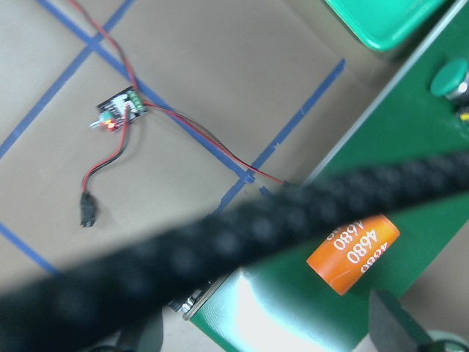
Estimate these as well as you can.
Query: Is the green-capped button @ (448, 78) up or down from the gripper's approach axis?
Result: up
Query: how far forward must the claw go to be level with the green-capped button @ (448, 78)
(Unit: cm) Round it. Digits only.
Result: 18
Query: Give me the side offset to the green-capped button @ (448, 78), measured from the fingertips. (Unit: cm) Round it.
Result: right by 19
